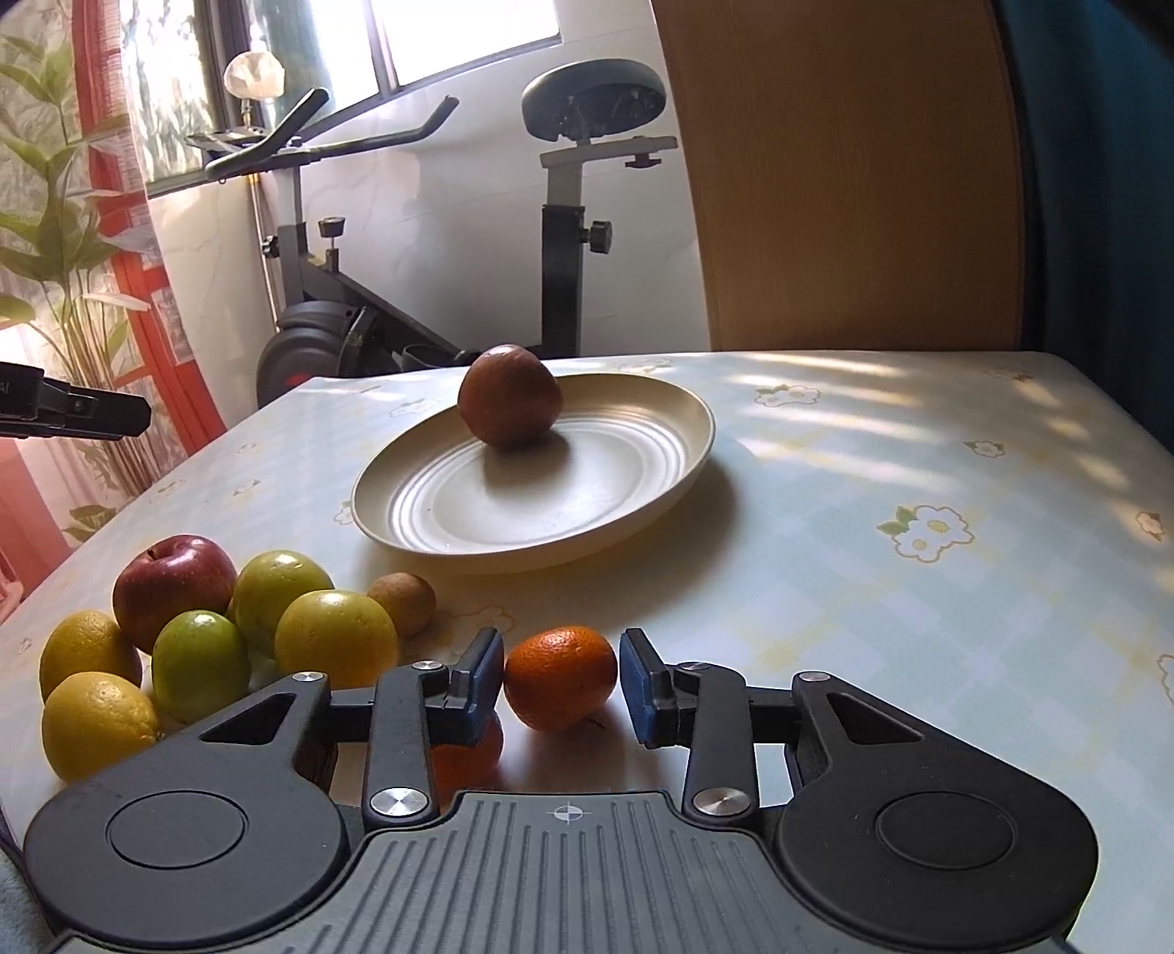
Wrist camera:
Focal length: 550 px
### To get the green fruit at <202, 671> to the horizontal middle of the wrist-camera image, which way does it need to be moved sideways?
Right.

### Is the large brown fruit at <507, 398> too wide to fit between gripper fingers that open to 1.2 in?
Yes.

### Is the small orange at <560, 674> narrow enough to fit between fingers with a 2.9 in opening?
Yes.

